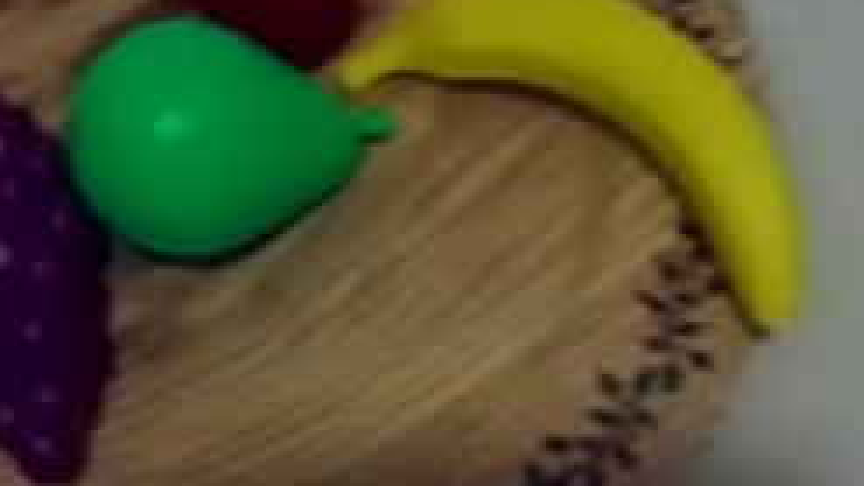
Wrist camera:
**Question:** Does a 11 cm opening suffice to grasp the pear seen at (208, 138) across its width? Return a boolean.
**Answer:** true

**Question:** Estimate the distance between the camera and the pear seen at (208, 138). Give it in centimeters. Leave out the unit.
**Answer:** 34.6

